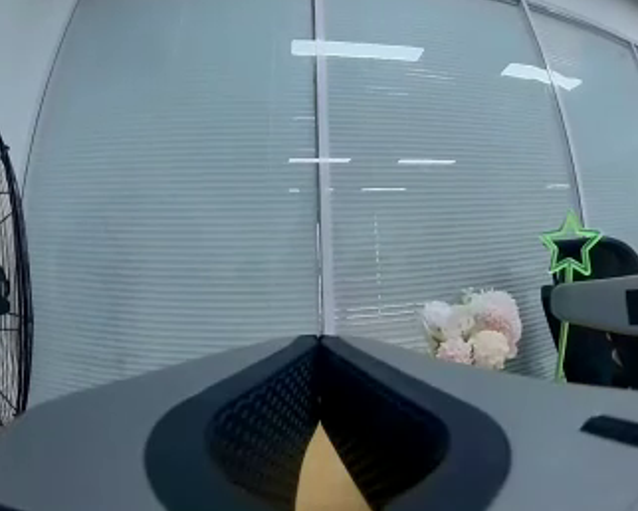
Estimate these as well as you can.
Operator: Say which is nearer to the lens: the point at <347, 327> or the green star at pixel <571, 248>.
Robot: The green star at pixel <571, 248>.
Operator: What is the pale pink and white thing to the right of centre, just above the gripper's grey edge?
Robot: It is a bunch of flowers.
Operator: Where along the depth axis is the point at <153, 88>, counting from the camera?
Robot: 89 cm.
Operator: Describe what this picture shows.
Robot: A grey and black gripper is seen up close in front of glass panels with blinds, with pale flowers, a green star on a stick, a dark chair-like object and part of a black wire frame around it.
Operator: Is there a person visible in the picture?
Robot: No, there is no person in view.
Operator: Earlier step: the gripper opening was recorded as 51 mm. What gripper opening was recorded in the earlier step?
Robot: The recorded gripper opening was 51 mm.
